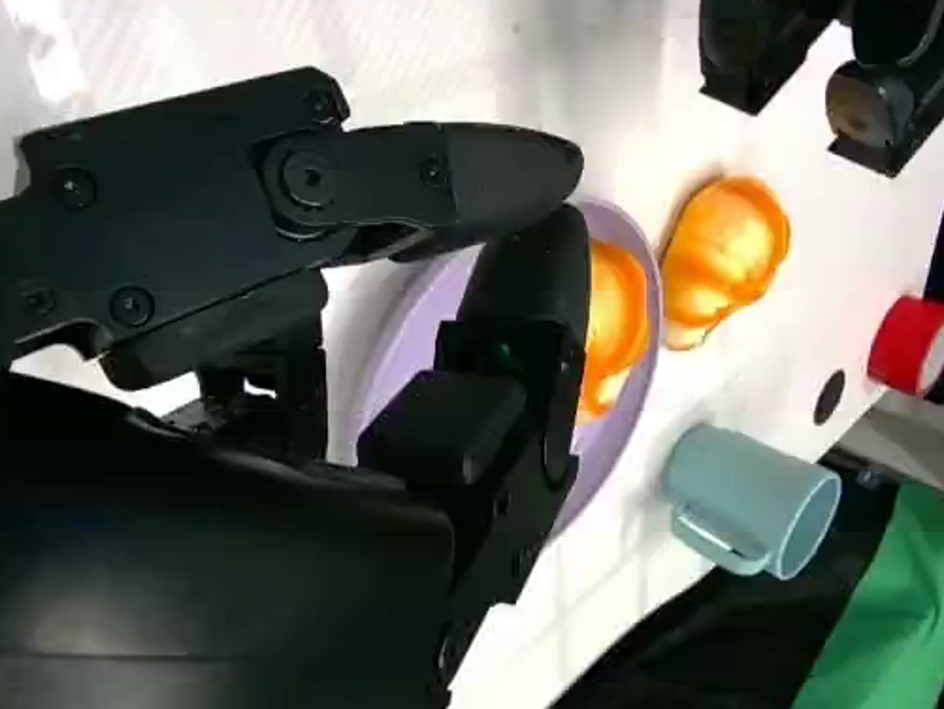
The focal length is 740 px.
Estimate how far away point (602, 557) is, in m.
0.512
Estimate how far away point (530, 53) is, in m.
0.304
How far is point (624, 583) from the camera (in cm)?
55.2
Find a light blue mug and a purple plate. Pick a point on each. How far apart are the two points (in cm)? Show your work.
Light blue mug: at (754, 510), depth ≈ 46.9 cm
Purple plate: at (432, 298), depth ≈ 30.5 cm
Offset in the image plane ≈ 23.2 cm
Depth offset = 46.9 - 30.5 = 16.4 cm
Straight-line distance = √(offset in the image plane² + depth offset²) = √(23.2² + 16.4²) = 28.4 cm
